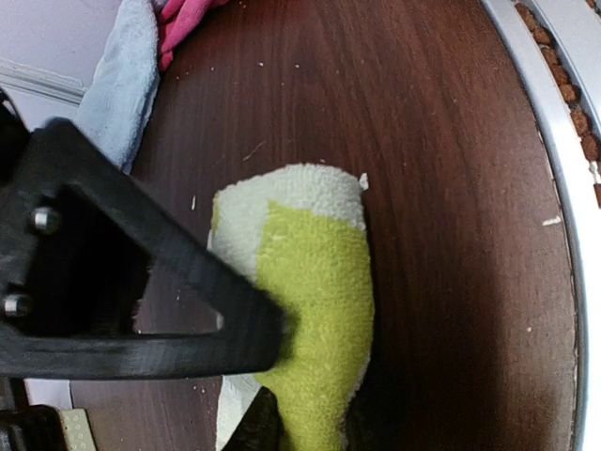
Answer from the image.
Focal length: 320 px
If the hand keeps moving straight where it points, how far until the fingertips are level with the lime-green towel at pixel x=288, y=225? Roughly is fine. approximately 1 centimetre
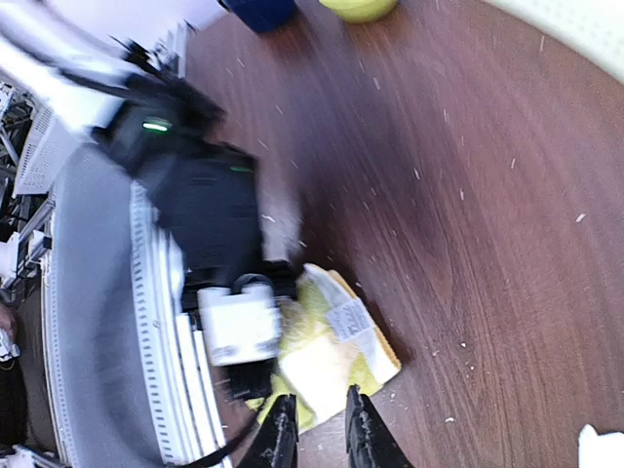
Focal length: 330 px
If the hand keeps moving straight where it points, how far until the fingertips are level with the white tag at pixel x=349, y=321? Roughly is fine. approximately 16 centimetres
